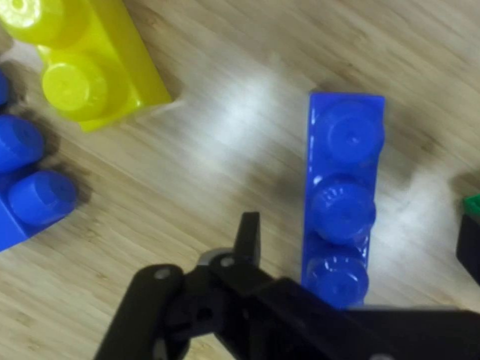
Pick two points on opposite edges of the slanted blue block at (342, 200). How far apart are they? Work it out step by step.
Physical size ≈ 3.0 cm
Edges: (305, 199), (373, 202)
Size in the image = sqrt((373 - 305)^2 + (202 - 199)^2) = 68 px
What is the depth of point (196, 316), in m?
0.113
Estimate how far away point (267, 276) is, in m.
0.107
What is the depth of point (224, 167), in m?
0.204
